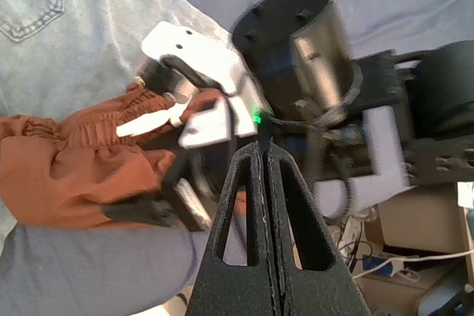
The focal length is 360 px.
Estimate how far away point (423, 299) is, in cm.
123.8
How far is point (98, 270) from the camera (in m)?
0.451
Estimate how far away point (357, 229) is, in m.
1.615
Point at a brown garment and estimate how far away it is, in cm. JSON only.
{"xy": [66, 169], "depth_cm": 34.3}
